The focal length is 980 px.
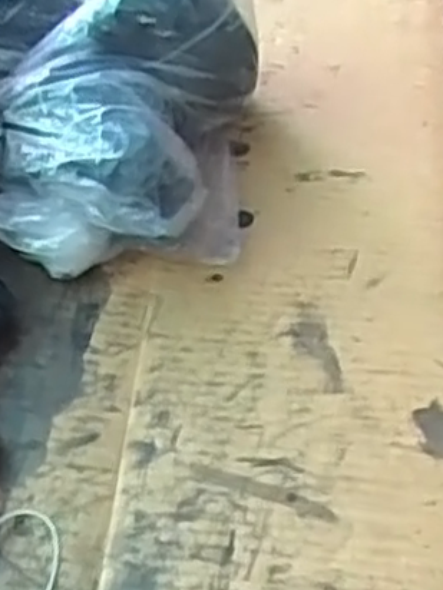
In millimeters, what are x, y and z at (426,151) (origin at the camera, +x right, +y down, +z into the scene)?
(140, -99, 682)

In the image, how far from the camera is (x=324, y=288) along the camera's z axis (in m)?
0.613

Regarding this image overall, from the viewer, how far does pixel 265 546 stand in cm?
51.4

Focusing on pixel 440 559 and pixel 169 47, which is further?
pixel 169 47

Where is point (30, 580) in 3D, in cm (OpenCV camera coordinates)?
(-9.8, 14.6, 50.2)

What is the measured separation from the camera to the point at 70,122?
1.912 ft

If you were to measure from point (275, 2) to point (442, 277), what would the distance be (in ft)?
0.987

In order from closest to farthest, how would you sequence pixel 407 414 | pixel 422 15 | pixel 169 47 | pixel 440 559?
pixel 440 559 < pixel 407 414 < pixel 169 47 < pixel 422 15

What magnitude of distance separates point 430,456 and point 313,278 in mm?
133

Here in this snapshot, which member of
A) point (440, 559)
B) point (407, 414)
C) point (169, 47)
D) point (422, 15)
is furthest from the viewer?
point (422, 15)

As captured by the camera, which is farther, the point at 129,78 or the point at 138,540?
the point at 129,78

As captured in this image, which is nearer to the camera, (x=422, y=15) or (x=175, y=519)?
(x=175, y=519)

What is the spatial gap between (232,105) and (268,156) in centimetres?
4.5

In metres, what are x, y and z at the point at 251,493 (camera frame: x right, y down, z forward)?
(0.015, 0.105, 0.533)

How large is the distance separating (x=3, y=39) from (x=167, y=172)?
0.170 metres

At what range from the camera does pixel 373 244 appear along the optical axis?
63.4 centimetres

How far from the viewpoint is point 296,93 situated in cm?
72.4

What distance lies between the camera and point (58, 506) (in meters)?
0.529

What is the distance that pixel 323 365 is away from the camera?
0.583 metres

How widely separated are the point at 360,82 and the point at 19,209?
28.7cm

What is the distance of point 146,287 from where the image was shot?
24.29 inches

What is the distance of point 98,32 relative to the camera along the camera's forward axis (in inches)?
23.71

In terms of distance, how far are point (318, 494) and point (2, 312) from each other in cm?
21.1
